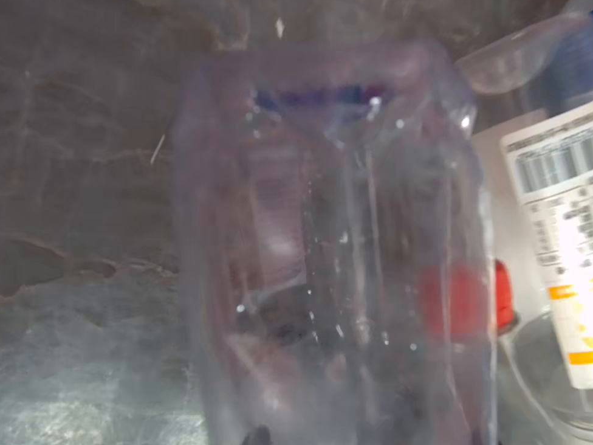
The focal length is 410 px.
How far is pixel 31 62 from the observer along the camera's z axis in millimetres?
138

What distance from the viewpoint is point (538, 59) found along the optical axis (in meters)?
0.112

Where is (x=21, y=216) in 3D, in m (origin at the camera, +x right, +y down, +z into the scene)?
(-0.079, -0.002, 0.139)

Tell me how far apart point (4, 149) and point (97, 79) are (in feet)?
0.105

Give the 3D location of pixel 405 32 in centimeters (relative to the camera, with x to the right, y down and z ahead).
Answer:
(4.4, -7.1, 15.7)

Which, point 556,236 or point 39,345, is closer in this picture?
point 556,236

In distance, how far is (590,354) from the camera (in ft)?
0.382

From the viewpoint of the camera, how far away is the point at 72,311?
142 millimetres

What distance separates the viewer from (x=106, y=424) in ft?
0.473

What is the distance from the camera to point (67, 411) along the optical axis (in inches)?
5.60

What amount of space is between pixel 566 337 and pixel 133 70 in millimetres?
161

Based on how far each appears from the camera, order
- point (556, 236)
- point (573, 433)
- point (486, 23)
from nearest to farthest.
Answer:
point (556, 236), point (573, 433), point (486, 23)

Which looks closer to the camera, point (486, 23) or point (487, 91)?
point (487, 91)

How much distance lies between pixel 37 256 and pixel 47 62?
0.055 metres

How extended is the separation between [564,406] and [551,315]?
35 mm

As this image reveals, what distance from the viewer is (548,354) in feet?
0.409

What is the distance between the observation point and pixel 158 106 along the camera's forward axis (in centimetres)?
14.4

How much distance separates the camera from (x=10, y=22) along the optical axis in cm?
13.7

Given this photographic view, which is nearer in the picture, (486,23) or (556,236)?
(556,236)

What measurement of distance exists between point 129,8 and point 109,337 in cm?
9.8

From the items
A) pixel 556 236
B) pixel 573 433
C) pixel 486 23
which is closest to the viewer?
pixel 556 236

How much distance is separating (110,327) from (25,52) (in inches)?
3.20

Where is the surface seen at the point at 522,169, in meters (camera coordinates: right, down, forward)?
(0.069, -0.015, 0.115)
